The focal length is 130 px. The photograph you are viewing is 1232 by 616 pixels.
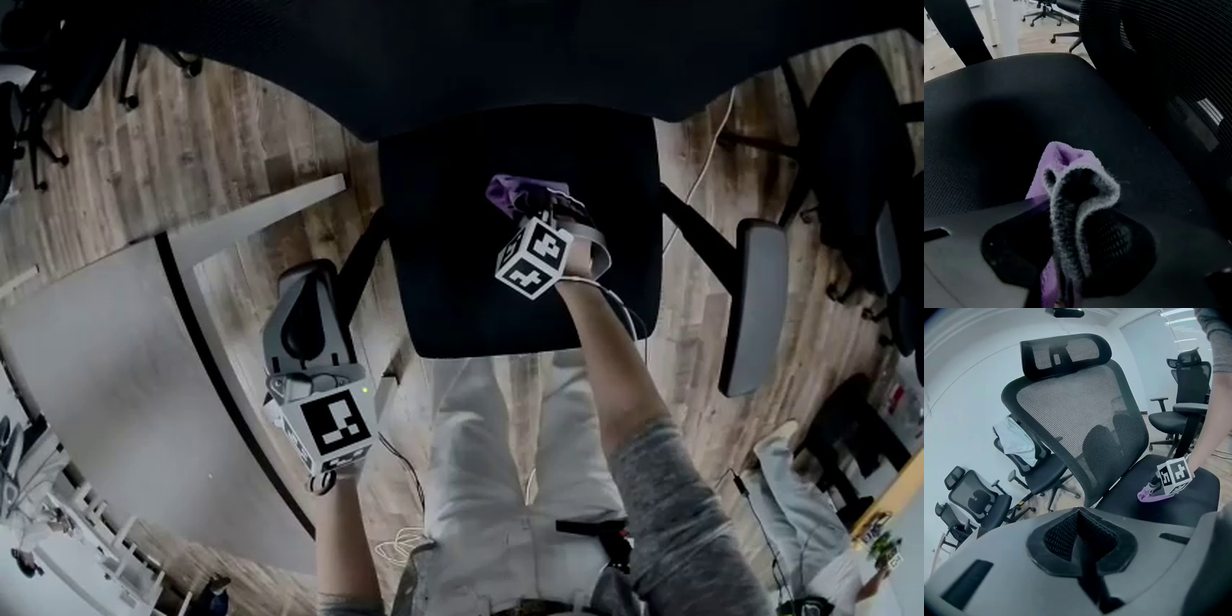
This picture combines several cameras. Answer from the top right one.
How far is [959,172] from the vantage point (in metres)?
0.105

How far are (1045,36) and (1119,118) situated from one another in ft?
5.510

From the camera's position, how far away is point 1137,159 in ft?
0.501

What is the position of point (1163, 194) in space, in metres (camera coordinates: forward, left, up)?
(0.138, -0.096, -0.049)

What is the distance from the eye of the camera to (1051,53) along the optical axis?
192mm

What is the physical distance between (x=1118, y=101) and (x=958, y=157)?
0.223 meters

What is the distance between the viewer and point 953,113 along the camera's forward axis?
118mm

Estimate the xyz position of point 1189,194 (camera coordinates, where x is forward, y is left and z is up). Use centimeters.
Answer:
(14.5, -14.3, -5.8)

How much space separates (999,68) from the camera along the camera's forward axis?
0.496ft

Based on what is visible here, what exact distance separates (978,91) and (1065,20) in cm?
245.8

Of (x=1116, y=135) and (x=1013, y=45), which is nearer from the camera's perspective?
(x=1116, y=135)

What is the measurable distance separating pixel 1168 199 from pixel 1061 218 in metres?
0.123

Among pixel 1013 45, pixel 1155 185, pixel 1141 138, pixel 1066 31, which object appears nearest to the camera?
pixel 1155 185

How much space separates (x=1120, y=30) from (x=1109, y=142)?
15.2 centimetres

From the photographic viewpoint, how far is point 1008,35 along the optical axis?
107.2cm

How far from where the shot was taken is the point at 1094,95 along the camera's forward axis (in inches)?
7.18

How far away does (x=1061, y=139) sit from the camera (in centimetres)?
14.3

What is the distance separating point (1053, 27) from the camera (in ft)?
4.242

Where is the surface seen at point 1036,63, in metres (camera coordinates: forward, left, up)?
(0.172, 0.066, 0.140)

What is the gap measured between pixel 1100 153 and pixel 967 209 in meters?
0.142

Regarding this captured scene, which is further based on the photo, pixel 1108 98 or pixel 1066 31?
pixel 1066 31

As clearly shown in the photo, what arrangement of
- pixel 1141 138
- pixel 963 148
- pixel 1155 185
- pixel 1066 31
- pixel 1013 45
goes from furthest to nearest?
1. pixel 1066 31
2. pixel 1013 45
3. pixel 1141 138
4. pixel 1155 185
5. pixel 963 148

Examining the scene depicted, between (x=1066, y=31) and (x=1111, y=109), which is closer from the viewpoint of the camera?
(x=1111, y=109)
